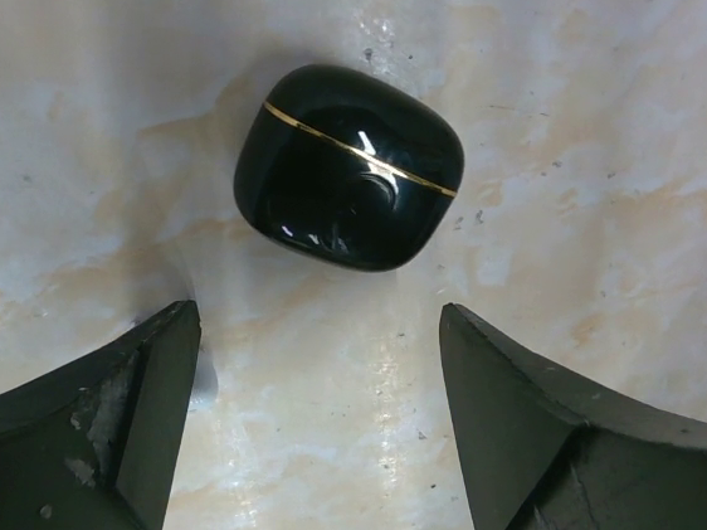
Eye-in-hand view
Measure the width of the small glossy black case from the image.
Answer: 5.1 cm
